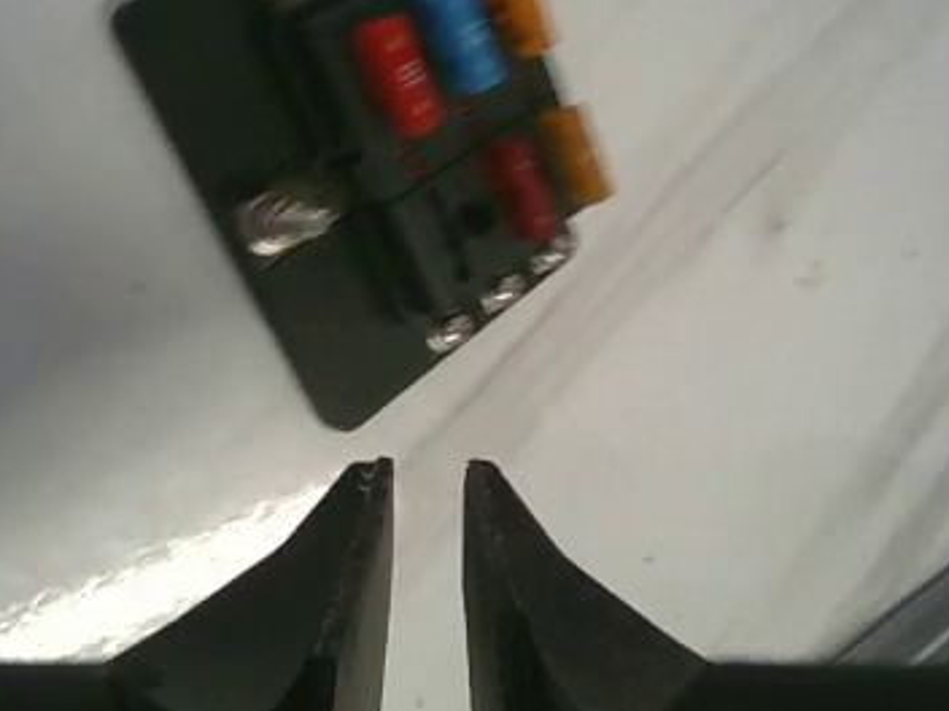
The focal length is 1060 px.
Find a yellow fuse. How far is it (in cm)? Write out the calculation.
Position in the image: (567, 133)
Opposite edges: (556, 108), (594, 203)
Size in pixels = sqrt((594 - 556)^2 + (203 - 108)^2) = 102 px
True size: about 1.9 cm
Distance from the camera = focal length * true size / size in pixels = 1060 * 1.9 / 102 = 19.7 cm
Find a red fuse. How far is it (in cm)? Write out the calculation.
Position in the image: (386, 47)
Opposite edges: (375, 19), (420, 137)
Size in pixels = sqrt((420 - 375)^2 + (137 - 19)^2) = 126 px
True size: about 2.0 cm
Distance from the camera = focal length * true size / size in pixels = 1060 * 2.0 / 126 = 16.8 cm
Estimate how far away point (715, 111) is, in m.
0.259
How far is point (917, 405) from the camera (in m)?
0.330
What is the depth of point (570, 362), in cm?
24.0
